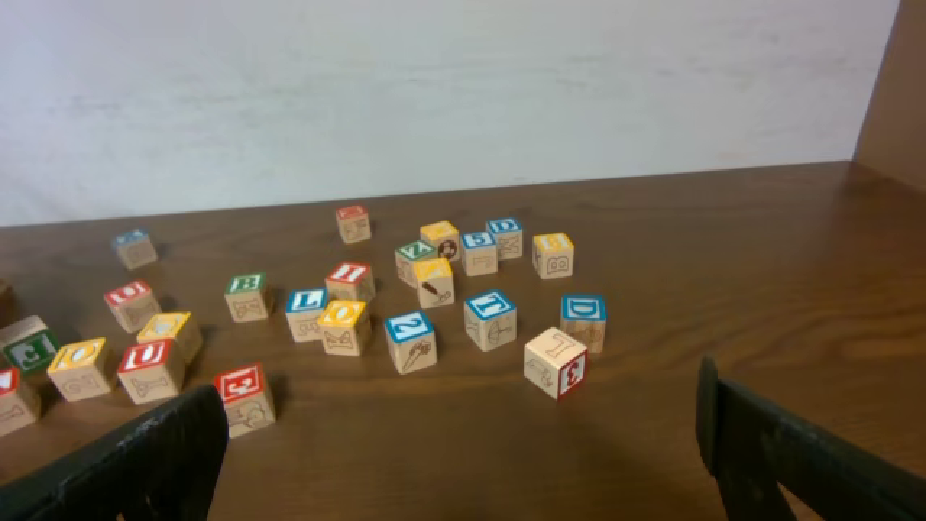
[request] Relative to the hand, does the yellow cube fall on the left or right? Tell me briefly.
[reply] Left.
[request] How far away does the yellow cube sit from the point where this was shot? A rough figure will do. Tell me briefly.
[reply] Approximately 32 cm.
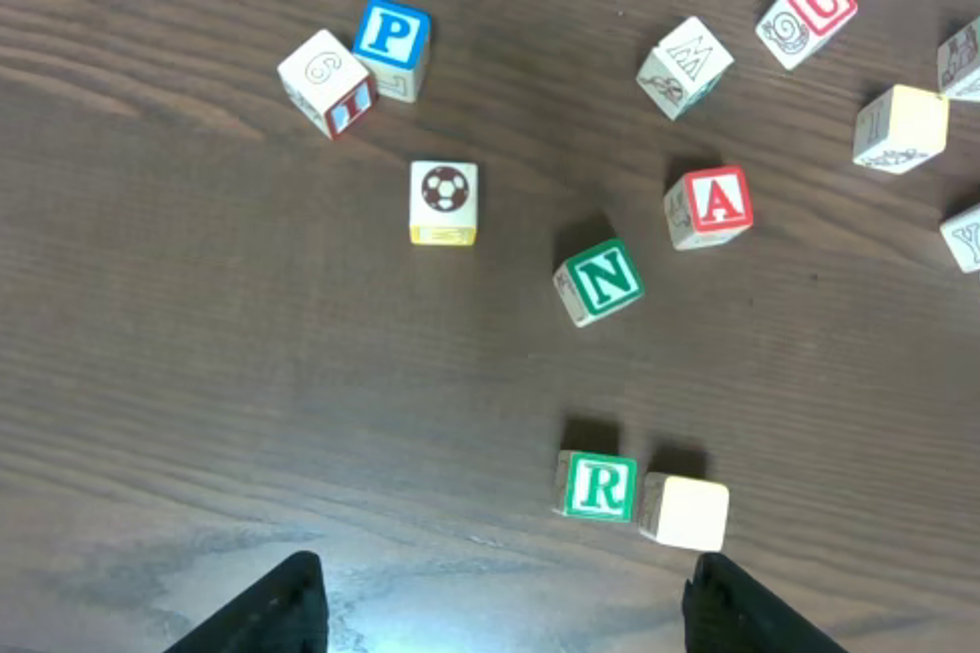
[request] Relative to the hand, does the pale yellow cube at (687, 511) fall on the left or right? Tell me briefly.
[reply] Right.
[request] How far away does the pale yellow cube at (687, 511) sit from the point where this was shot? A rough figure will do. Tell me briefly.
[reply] Approximately 29 cm.
